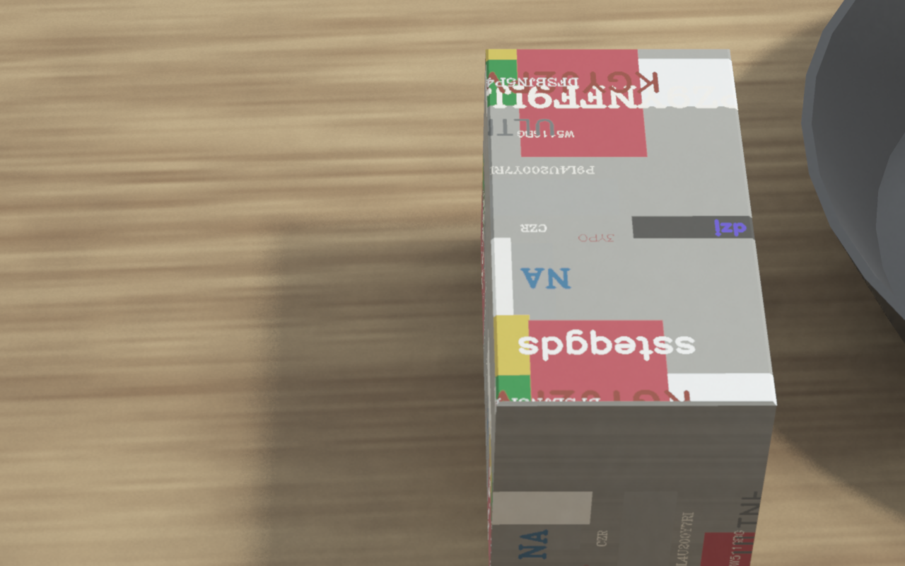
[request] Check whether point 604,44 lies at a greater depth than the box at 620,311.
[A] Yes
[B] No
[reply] [A] Yes
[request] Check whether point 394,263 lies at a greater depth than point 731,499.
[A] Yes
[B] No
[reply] [A] Yes
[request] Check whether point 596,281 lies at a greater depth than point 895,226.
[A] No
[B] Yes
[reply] [A] No
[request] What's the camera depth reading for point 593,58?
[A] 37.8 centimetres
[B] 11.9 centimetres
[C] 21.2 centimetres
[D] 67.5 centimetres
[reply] [D] 67.5 centimetres
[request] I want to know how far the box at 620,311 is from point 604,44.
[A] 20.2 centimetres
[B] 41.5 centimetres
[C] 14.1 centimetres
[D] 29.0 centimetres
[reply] [A] 20.2 centimetres
